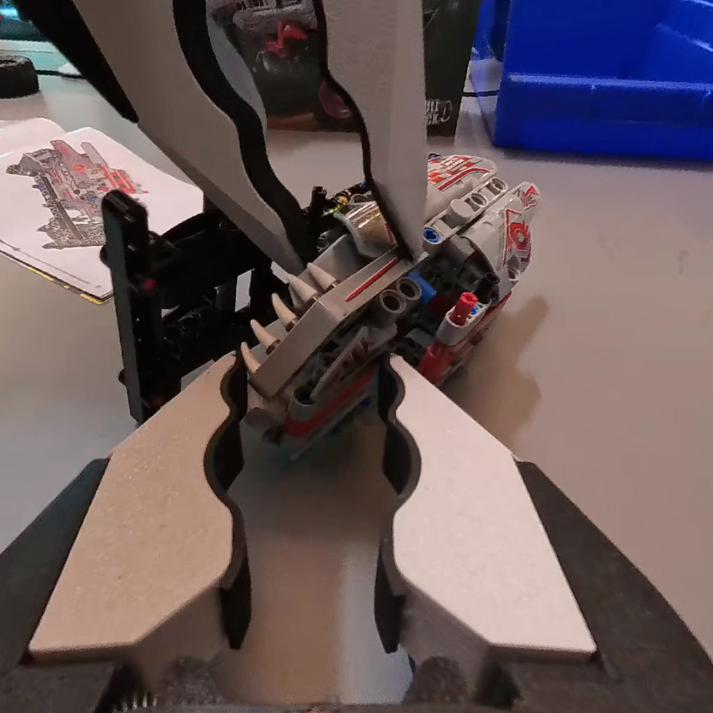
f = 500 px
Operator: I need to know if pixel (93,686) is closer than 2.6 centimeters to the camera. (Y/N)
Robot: N
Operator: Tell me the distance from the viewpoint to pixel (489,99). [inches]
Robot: 17.8
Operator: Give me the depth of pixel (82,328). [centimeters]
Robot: 21.2
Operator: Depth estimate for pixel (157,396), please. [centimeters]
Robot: 14.7
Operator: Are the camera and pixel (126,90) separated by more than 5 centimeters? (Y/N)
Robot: Y
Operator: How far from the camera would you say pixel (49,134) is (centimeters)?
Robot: 36.8
